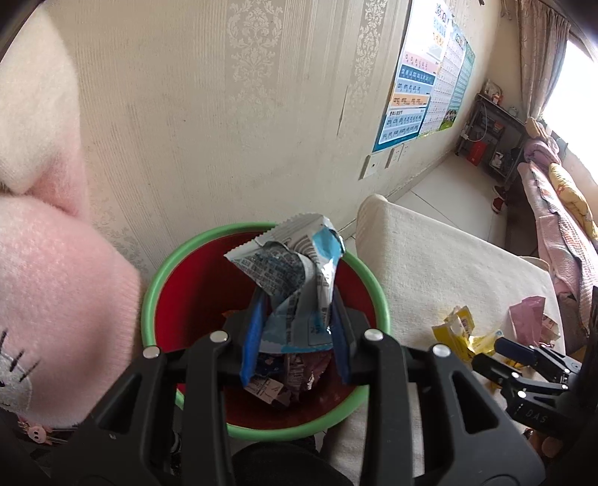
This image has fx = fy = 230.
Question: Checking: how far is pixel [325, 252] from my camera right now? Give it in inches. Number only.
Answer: 4.6

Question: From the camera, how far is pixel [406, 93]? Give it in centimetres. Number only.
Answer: 54.0

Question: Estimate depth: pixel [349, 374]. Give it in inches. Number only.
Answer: 2.6

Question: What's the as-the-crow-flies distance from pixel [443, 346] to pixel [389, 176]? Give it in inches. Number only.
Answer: 35.8

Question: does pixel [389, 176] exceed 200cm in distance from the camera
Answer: nope

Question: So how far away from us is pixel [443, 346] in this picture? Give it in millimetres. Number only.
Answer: 63

